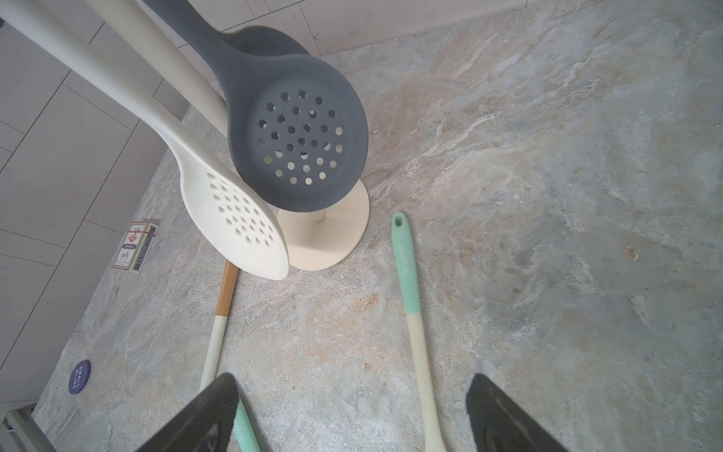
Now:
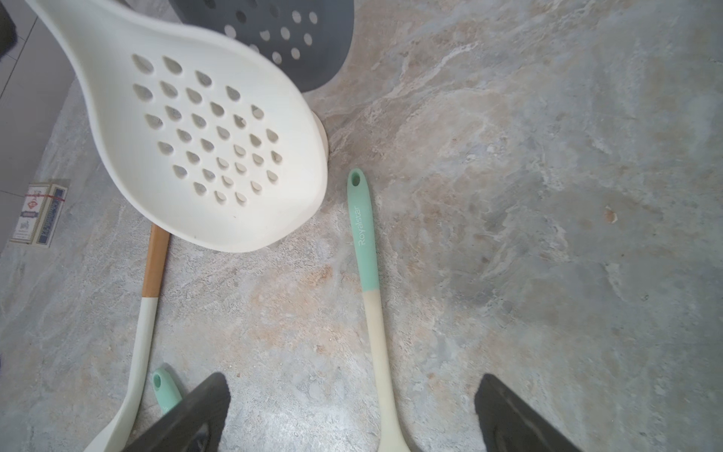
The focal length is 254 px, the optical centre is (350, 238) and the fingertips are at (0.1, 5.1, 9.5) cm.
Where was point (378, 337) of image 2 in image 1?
[421, 356]
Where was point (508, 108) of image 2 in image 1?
[529, 163]
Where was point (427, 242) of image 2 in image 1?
[463, 274]
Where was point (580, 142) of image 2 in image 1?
[597, 191]
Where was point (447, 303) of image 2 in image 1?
[483, 328]
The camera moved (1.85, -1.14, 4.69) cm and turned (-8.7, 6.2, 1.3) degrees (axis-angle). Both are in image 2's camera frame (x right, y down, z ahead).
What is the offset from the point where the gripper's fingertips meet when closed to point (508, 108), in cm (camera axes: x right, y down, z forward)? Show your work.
Match in image 1: (529, 163)
Lens distortion: small, but non-square pixels can throw off triangulation
Depth: about 22.1 cm
Right of the camera: about 13.8 cm
Down from the camera: about -10.6 cm
Offset = (right, down, depth) - fingertips = (13.8, -10.6, 22.1) - (0.1, 5.1, 9.5) = (13.7, -15.7, 12.6) cm
Between the fingers? no
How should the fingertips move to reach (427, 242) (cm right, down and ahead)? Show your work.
Match in image 1: (463, 274)
Lens distortion: small, but non-square pixels can throw off triangulation
Depth: about 21.8 cm
Right of the camera = (x - centre x) * depth / focal length = (427 - 350) * 21.8 / 254 = 6.6 cm
Down from the camera = (y - centre y) * depth / focal length = (242 - 238) * 21.8 / 254 = 0.3 cm
Offset = (right, down, depth) - fingertips = (6.6, 0.3, 21.8) - (0.1, 5.1, 9.5) = (6.5, -4.8, 12.3) cm
Between the fingers? no
